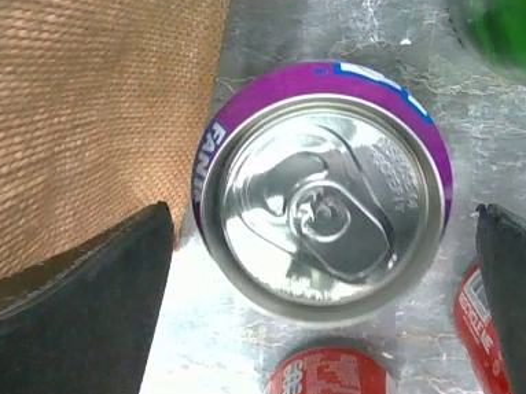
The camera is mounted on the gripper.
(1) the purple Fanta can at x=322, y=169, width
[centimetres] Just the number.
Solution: 7.2
